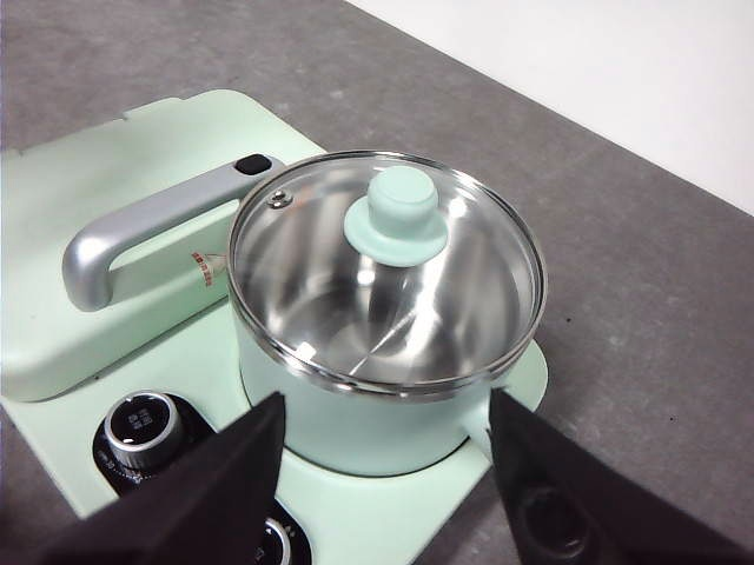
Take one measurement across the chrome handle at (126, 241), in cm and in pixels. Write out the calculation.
True size ≈ 11.3 cm
Opposite edges: (66, 288), (232, 161)
Size in the image = √((232 − 66)² + (288 − 161)²) = 209 px
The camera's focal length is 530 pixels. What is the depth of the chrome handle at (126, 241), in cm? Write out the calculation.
Depth = focal length × true size / size in the image = 530 × 11.3 / 209 = 28.7 cm
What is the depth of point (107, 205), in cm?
33.3
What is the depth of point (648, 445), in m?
0.38
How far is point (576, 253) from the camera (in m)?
0.50
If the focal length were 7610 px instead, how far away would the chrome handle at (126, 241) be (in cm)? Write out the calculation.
Depth = focal length × true size / size in the image = 7610 × 11.3 / 209 = 411.4 cm
